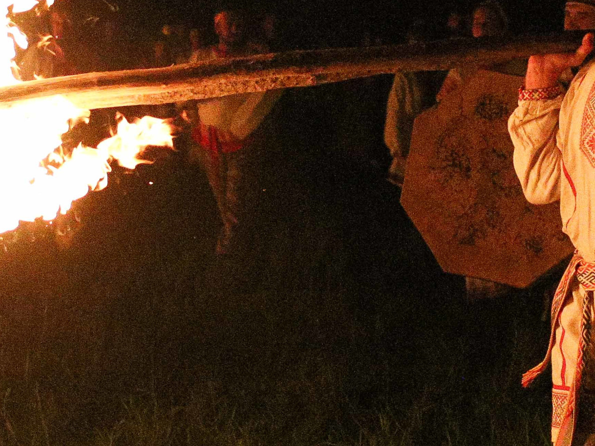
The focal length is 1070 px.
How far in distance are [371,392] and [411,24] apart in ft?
14.1

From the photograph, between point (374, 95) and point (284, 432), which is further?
point (374, 95)

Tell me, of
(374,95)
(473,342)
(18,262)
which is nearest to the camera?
(473,342)

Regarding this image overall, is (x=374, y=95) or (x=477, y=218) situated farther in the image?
(x=374, y=95)

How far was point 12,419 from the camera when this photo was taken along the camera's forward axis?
4.47m

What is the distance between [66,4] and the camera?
497 inches

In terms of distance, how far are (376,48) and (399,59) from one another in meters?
0.09

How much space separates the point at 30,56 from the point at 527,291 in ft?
10.4

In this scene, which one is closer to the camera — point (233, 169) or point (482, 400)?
point (482, 400)

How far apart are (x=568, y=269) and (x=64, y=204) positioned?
1.85 m

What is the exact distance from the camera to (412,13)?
13.5 meters

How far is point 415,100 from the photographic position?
6.68 m

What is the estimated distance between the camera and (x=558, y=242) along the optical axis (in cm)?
465

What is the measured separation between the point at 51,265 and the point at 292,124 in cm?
343

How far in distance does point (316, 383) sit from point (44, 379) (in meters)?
1.29

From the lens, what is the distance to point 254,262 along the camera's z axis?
286 inches

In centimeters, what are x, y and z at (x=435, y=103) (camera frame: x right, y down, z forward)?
(65, -57, 524)

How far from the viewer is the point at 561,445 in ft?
9.32

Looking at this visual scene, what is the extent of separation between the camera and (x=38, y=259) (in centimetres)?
742

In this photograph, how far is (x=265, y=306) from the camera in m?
6.19

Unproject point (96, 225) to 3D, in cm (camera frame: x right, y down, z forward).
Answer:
(-161, 2, 847)

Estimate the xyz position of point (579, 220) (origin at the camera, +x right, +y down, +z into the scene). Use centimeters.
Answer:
(73, -1, 294)

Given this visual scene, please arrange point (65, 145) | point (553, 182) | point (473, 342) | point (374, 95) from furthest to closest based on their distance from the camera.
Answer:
point (374, 95) > point (473, 342) > point (65, 145) > point (553, 182)
